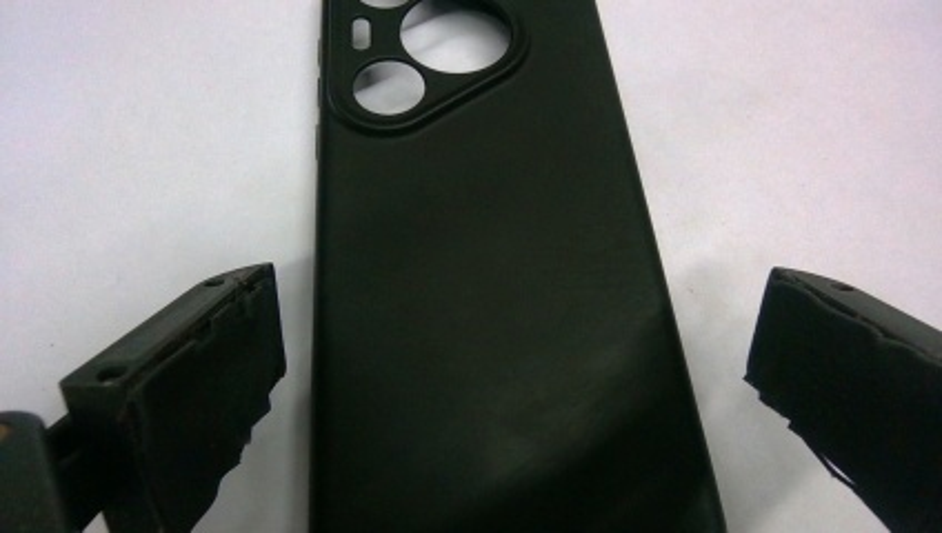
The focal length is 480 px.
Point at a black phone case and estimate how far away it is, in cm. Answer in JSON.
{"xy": [507, 420], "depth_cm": 9.3}
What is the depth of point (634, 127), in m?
0.13
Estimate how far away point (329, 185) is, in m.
0.11
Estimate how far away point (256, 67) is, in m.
0.13
